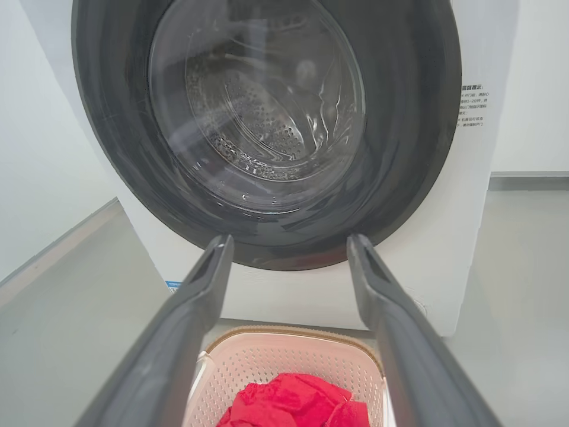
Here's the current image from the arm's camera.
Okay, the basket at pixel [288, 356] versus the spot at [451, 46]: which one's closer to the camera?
The spot at [451, 46]

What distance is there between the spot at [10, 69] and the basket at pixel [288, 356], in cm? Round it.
110 centimetres

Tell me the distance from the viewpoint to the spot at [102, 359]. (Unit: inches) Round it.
27 inches

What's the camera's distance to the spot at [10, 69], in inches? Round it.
34 inches

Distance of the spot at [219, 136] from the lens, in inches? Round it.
19 inches

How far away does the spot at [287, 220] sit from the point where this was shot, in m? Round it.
0.47 metres

